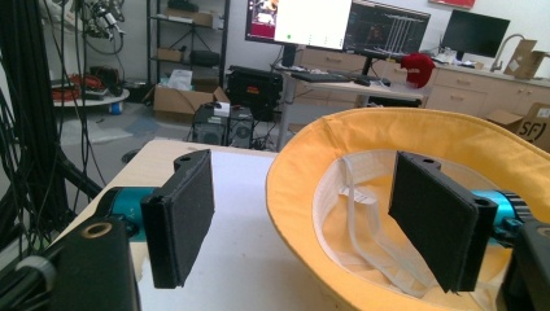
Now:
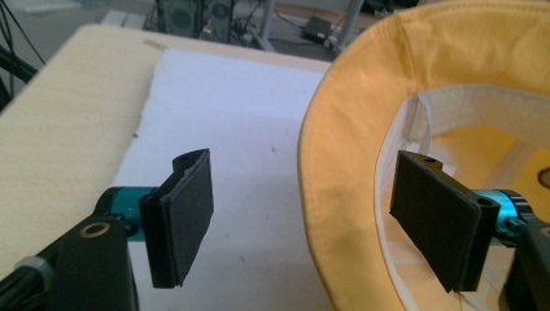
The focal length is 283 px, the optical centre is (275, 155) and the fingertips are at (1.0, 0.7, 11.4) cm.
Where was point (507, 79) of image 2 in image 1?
[390, 145]
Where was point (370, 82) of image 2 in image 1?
[311, 149]
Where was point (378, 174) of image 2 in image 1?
[316, 195]
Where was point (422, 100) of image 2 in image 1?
[346, 160]
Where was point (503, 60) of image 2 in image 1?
[385, 135]
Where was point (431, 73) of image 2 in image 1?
[348, 145]
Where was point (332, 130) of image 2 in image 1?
[287, 169]
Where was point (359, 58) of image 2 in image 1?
[304, 138]
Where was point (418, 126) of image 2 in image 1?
[348, 176]
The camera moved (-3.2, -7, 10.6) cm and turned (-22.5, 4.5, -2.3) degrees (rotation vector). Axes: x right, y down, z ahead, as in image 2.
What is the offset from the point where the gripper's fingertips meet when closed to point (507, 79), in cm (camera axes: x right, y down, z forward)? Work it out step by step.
In image 1: (390, 145)
Lens distortion: small
With the camera's turn undone = (390, 145) rotated by (22.5, -4.5, 2.3) degrees = (377, 33)
Disparity in x = 377 - 507 = -130 px
Pixels from centre = 377 - 275 = 102 px
Depth = (focal length * move right - pixels from centre * move ahead) / disparity = (283 * (-3.2) - 102 * 10.6) / (-130) = (-905.6 - 1081.2) / (-130) = -1986.8 / (-130) = 15.3 cm
Right of the camera ~ 12.7 cm
Down from the camera ~ -4.1 cm
Offset = (right, down, depth) - fingertips = (12.7, -4.1, 15.3) - (1.0, 0.7, 11.4) = (11.7, -4.8, 3.9) cm
Would closing now pinch that exact spot? no
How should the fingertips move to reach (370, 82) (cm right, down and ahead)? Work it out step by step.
In image 1: (311, 149)
Lens distortion: small
With the camera's turn undone = (311, 149) rotated by (22.5, -4.5, 2.3) degrees = (293, 32)
Disparity in x = 293 - 370 = -77 px
Pixels from centre = 293 - 275 = 18 px
Depth = (focal length * move right - pixels from centre * move ahead) / disparity = (283 * (-3.2) - 18 * 10.6) / (-77) = (-905.6 - 190.8) / (-77) = -1096.4 / (-77) = 14.2 cm
Right of the camera = (x - centre x) * depth / focal length = (370 - 275) * 14.2 / 283 = 4.8 cm
Down from the camera = (y - centre y) * depth / focal length = (82 - 155) * 14.2 / 283 = -3.7 cm
Offset = (right, down, depth) - fingertips = (4.8, -3.7, 14.2) - (1.0, 0.7, 11.4) = (3.8, -4.4, 2.8) cm
Would closing now pinch that exact spot? no
